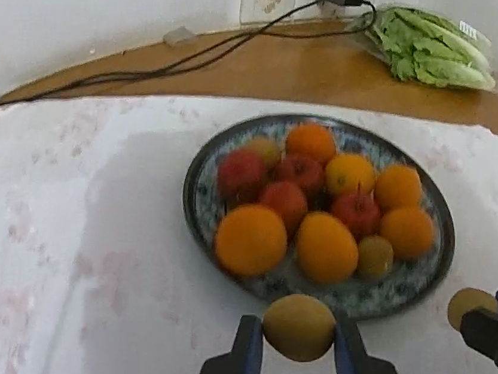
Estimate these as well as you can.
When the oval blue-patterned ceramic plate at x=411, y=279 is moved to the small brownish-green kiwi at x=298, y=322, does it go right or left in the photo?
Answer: left
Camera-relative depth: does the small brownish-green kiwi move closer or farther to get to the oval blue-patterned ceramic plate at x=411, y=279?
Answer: farther
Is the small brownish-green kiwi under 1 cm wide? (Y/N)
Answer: N
